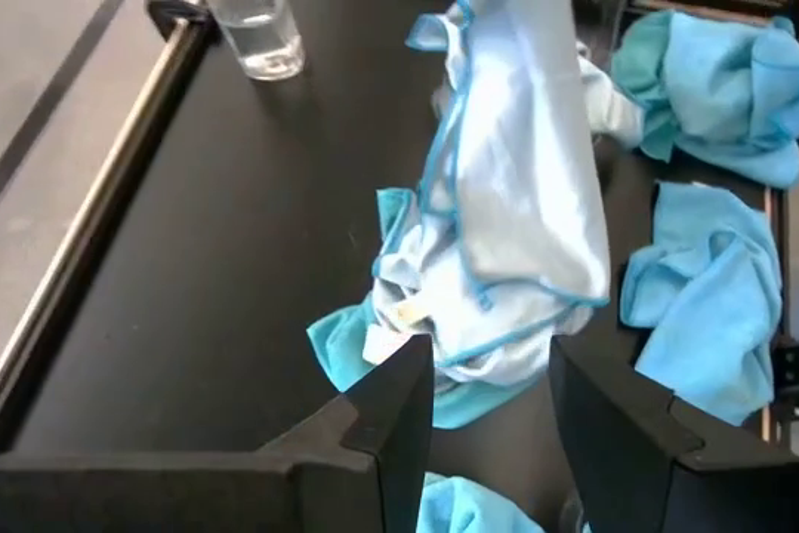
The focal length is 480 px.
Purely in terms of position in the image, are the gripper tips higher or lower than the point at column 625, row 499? The gripper tips are higher in the image.
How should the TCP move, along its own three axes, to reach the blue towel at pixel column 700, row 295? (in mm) It's 230 millimetres right, 122 millimetres down and 328 millimetres forward in the gripper's frame.
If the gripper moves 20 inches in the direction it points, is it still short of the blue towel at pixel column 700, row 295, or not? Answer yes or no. no
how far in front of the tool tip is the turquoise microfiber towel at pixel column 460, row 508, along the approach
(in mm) Roughly 213 millimetres ahead of the tips.
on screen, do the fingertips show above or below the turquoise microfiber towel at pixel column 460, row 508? The fingertips appear above the turquoise microfiber towel at pixel column 460, row 508 in the image.
